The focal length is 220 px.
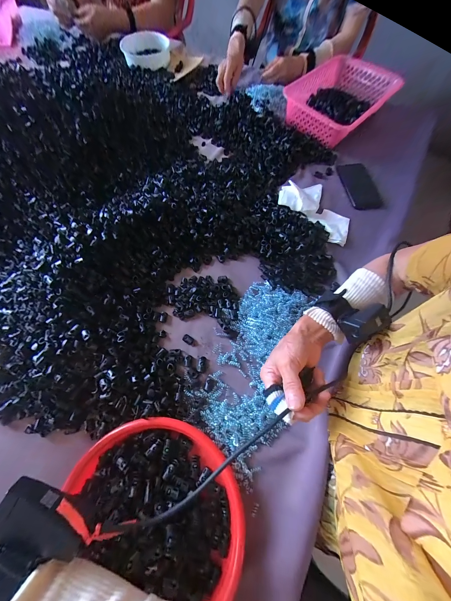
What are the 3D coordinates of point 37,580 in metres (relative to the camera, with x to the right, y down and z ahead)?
(-0.138, 0.205, 0.159)

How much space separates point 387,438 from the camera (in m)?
0.211

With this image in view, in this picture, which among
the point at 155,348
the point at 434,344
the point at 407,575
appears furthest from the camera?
the point at 155,348

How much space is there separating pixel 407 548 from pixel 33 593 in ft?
0.841

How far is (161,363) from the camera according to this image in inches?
15.18

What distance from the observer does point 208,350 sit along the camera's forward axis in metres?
0.405

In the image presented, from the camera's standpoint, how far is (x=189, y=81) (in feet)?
2.348

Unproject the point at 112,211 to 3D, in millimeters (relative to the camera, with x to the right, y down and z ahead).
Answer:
(-231, -181, 442)

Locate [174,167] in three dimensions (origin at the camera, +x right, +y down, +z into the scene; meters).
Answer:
(-0.126, -0.327, 0.538)

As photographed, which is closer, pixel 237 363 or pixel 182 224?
pixel 237 363

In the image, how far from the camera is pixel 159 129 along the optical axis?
0.591 m

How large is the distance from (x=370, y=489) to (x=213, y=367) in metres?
0.258

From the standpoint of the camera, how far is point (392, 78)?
622 mm

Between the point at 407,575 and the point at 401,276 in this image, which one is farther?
the point at 401,276

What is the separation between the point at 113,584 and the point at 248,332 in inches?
12.42

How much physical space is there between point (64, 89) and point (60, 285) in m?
0.487

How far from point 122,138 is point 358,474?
0.753 m

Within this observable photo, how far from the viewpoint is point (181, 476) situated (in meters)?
0.319

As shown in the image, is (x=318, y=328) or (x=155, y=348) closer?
(x=318, y=328)

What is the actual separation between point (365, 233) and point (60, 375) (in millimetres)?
701

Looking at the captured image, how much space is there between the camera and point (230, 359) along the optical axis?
39.4 cm

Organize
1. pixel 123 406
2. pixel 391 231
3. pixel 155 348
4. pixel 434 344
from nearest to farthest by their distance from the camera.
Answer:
pixel 434 344
pixel 123 406
pixel 155 348
pixel 391 231

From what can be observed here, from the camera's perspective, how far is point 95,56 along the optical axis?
0.756m
